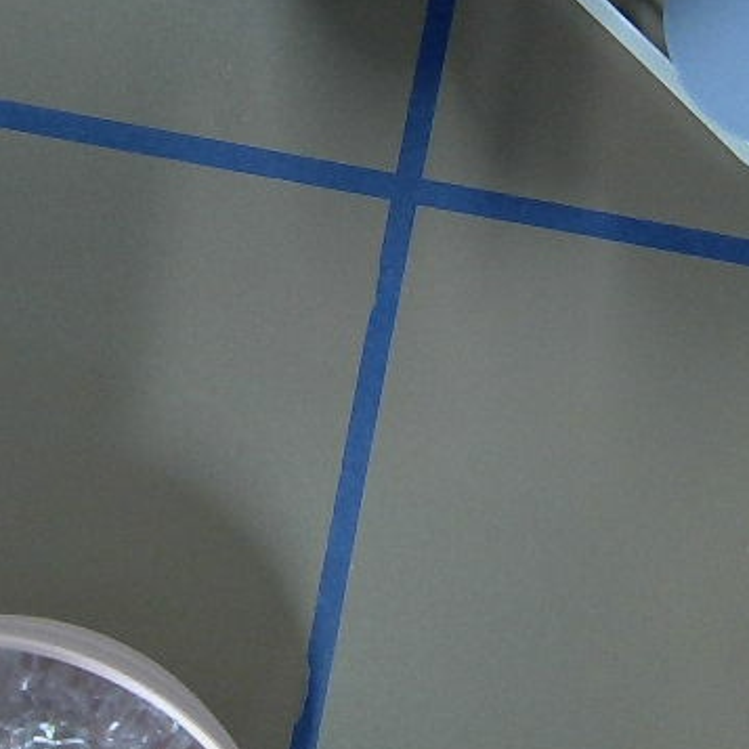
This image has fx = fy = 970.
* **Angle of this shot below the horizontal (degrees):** 81 deg
